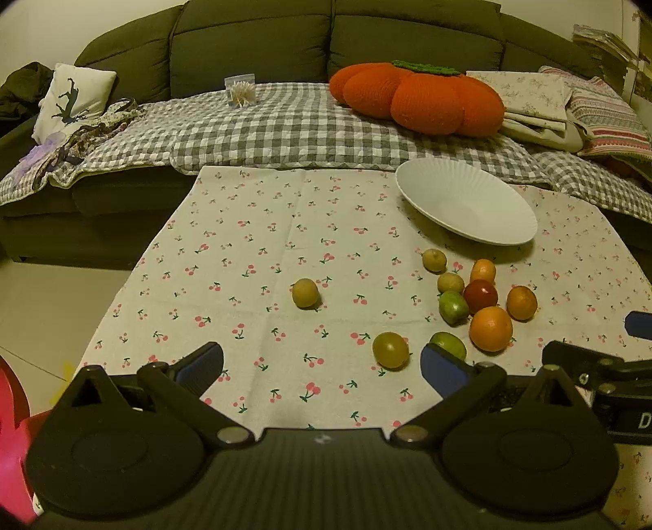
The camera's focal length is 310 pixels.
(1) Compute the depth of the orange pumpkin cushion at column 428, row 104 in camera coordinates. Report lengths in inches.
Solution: 16.2
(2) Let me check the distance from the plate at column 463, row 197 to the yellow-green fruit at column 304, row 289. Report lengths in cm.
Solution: 29.6
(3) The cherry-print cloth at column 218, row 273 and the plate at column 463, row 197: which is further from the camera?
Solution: plate
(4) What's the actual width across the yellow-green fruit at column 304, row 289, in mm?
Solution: 25
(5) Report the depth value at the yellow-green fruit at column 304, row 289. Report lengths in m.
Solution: 0.277
